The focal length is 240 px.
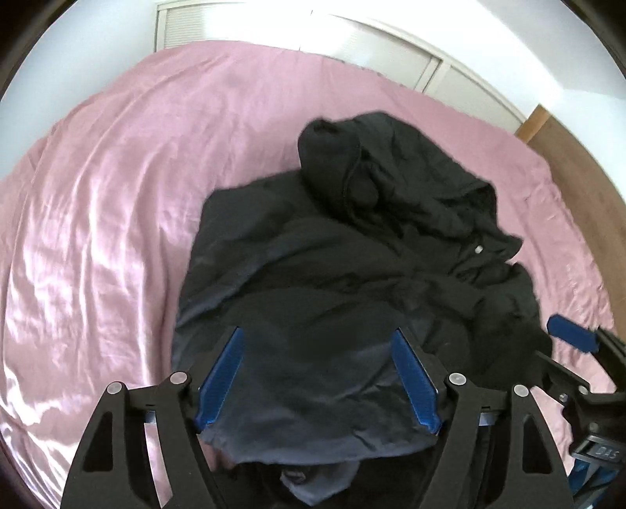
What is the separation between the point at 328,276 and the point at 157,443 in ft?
0.730

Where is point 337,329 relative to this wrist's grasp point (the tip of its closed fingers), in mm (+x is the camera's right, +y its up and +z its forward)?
(13, -4, 16)

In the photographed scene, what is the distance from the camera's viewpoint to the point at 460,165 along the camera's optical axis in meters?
0.455

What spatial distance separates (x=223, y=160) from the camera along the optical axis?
31.6cm

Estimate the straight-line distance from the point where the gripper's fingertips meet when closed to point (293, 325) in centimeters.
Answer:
2.2

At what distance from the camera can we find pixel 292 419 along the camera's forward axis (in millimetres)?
125

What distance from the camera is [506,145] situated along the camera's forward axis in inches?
28.68

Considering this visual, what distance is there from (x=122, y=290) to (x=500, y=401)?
299 millimetres

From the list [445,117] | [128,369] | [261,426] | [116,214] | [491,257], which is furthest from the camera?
[445,117]

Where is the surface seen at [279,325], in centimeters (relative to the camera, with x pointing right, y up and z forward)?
(-2.3, -3.7, 14.7)

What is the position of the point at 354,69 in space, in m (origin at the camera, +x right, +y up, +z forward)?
(0.155, 0.808, 0.733)

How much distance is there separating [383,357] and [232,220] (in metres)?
0.168

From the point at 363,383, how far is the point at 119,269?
259 mm

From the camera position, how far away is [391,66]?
2.967 ft

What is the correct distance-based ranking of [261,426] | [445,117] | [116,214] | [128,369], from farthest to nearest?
[445,117], [116,214], [128,369], [261,426]

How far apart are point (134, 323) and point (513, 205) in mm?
969

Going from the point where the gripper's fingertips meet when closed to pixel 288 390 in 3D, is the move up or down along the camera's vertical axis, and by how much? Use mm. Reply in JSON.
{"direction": "down", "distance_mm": 41}

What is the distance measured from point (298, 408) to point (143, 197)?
0.990 feet

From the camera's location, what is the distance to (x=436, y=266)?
32.0 cm

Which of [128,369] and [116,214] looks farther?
[116,214]

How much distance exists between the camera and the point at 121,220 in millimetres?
220

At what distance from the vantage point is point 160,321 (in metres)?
0.200

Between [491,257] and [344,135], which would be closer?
[344,135]

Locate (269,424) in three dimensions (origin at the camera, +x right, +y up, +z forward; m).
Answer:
(-0.029, -0.097, 0.124)

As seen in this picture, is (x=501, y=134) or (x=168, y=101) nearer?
(x=168, y=101)

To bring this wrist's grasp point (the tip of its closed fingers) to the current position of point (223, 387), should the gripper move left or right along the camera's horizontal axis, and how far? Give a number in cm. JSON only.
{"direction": "left", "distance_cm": 3.5}

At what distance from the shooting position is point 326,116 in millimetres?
461
